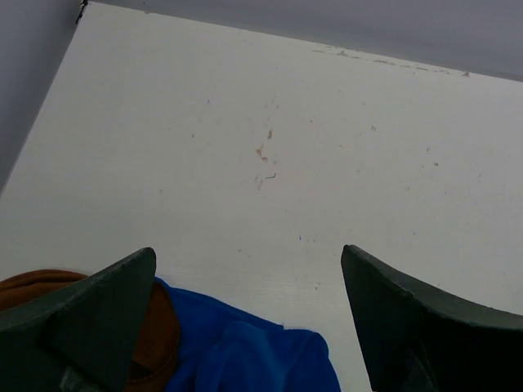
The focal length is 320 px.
In the picture, is moving to the brown towel near [153, 365] from the centre a move towards or away from the right edge?
away from
Which thirds line could the brown towel near [153, 365] reach without crossing the centre of the frame: right or left?
left
